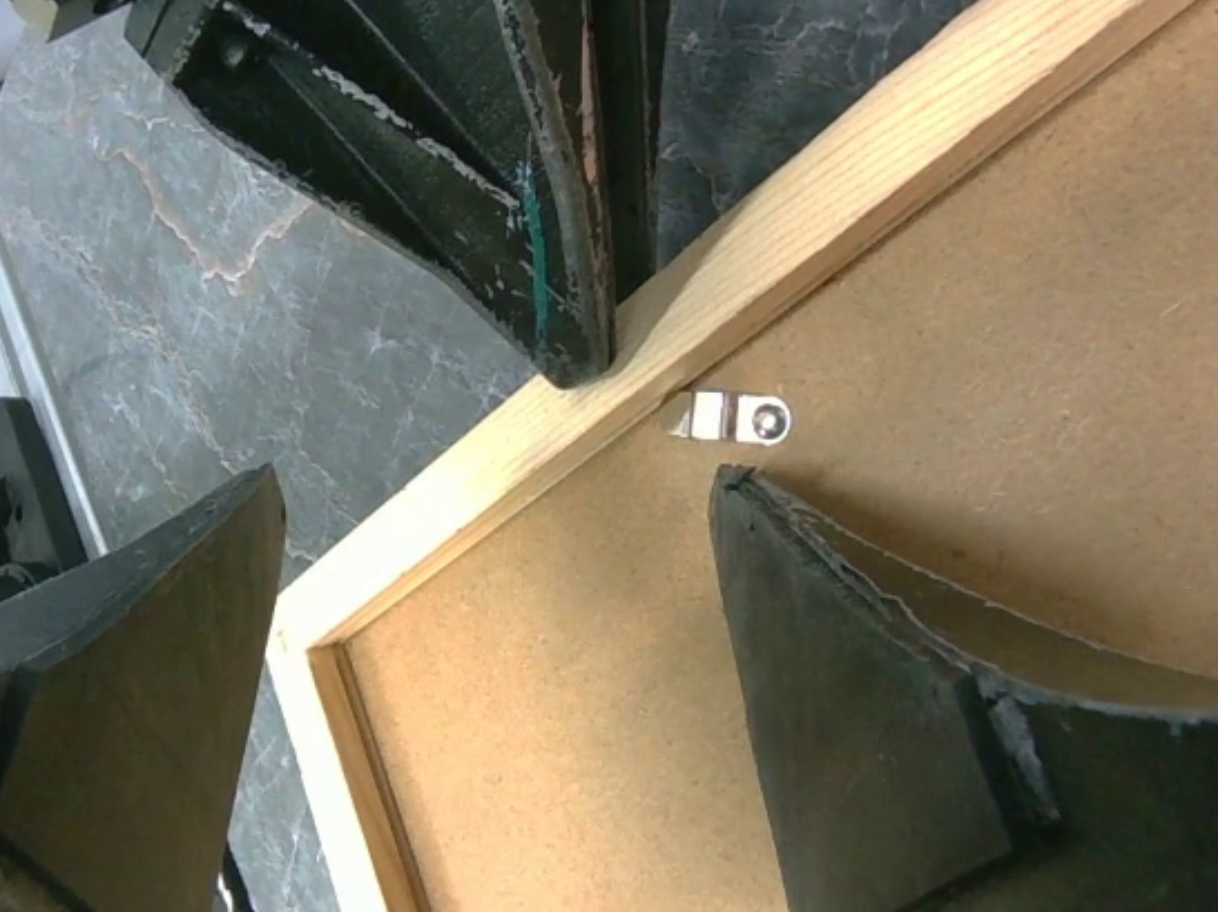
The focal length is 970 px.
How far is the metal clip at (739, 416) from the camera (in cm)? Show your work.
Real span ~ 2.0 cm
Endpoints: (668, 411), (790, 421)
Span in pixels = sqrt((790 - 668)**2 + (421 - 411)**2) = 122 px
Depth = focal length * real span / span in pixels = 970 * 2.0 / 122 = 15.9 cm
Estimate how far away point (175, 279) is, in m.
0.298
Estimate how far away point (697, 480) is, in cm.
15.9
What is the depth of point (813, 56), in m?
0.161
